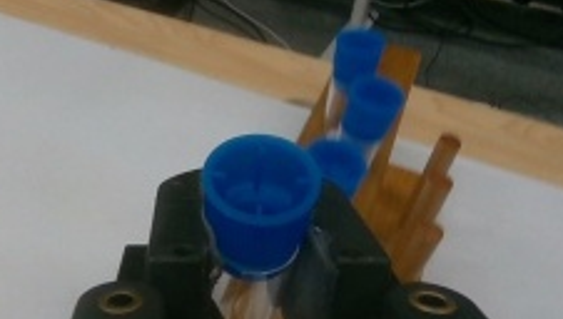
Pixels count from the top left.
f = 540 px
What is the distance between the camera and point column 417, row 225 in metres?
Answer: It's roughly 0.208 m from the lens.
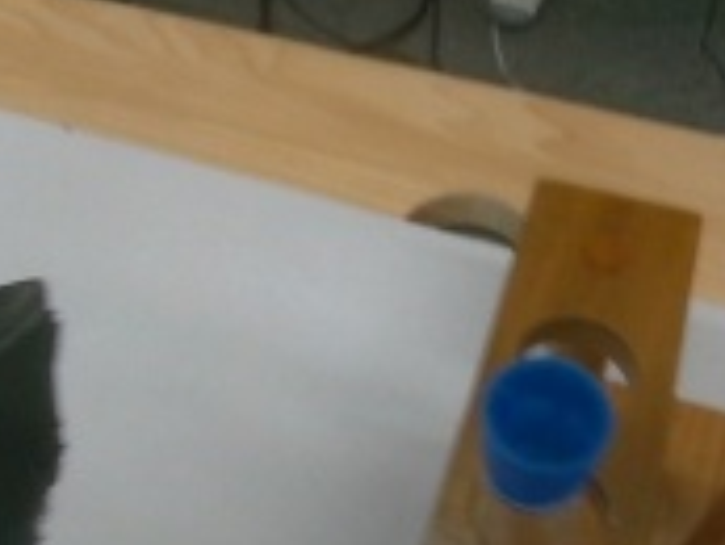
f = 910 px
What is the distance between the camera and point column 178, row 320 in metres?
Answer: It's roughly 0.282 m from the lens.
